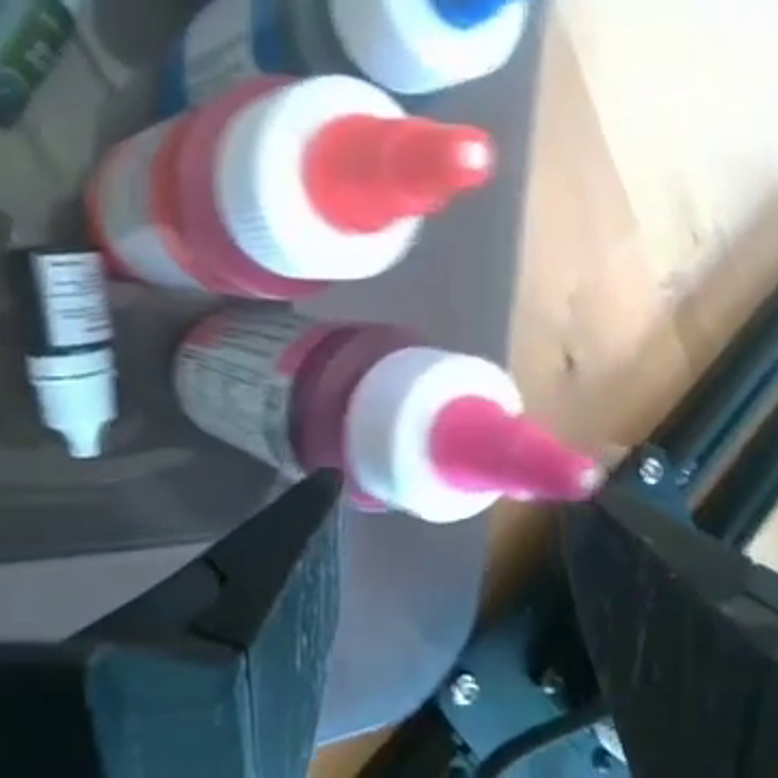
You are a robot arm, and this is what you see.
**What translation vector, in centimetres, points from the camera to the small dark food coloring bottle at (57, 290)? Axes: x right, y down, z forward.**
(-6.9, -2.0, 14.9)

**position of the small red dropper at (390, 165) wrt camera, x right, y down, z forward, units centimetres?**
(0.1, -3.0, 9.6)

